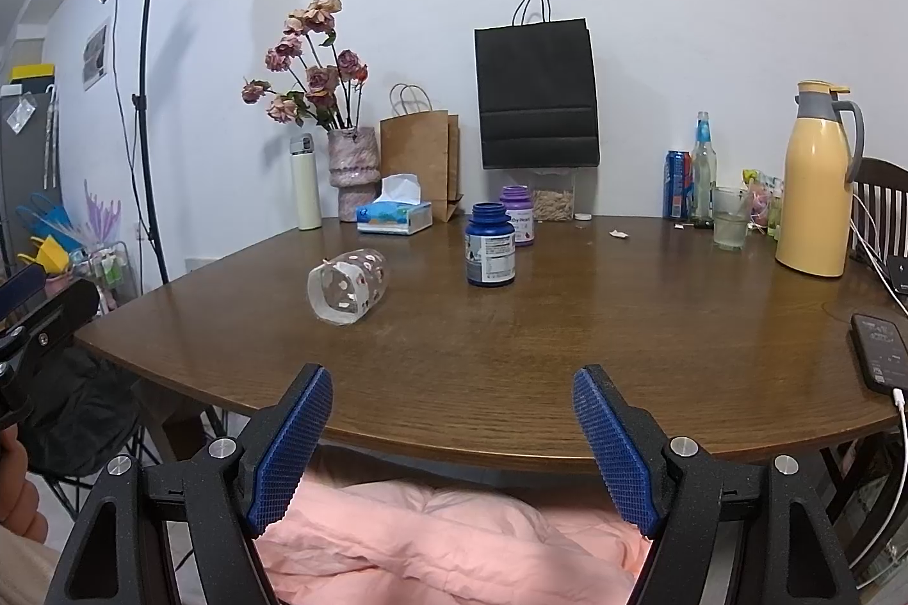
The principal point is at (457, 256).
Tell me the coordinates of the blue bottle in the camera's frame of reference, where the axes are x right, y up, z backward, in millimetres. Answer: 45, 20, -475
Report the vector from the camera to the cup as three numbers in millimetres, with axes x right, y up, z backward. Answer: -109, -26, -400
